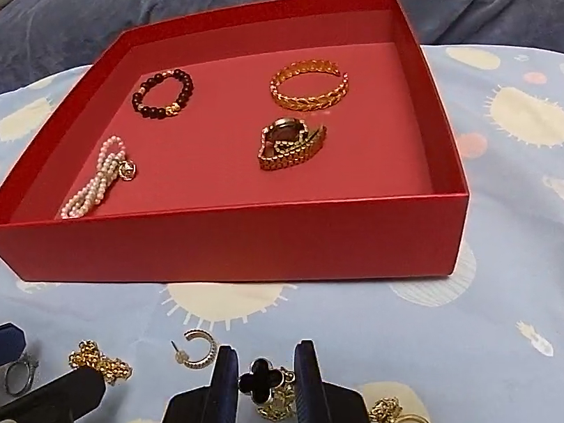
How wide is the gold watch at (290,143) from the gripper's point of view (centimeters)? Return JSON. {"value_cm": 3.4}
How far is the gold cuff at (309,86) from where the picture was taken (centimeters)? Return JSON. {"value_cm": 29.8}
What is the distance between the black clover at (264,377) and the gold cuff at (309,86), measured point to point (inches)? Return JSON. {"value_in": 9.2}
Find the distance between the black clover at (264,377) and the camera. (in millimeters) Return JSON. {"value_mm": 127}
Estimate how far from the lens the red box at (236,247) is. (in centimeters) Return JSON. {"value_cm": 17.8}
